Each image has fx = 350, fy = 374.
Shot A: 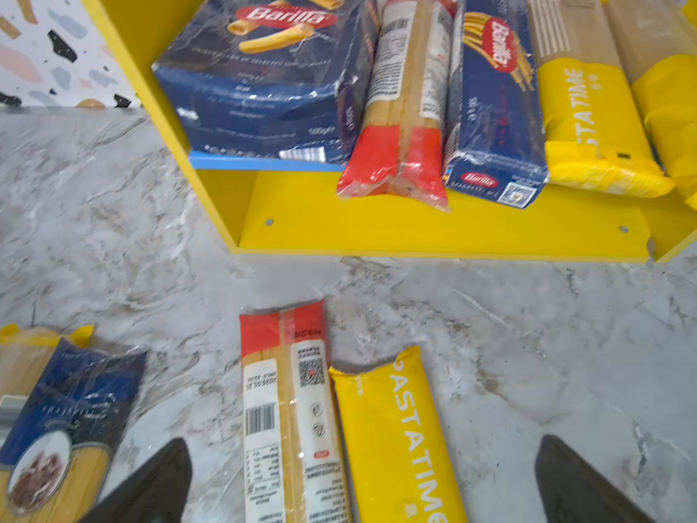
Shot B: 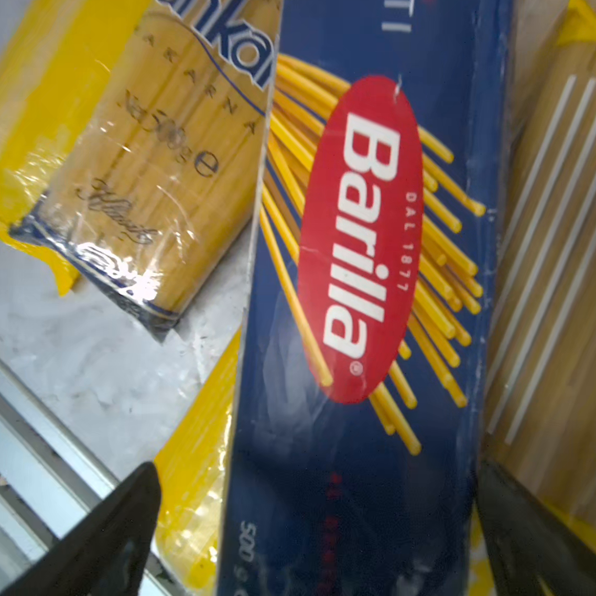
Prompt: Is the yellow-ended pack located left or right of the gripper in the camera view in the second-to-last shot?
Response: Right

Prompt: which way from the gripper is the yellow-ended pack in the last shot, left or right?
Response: Left

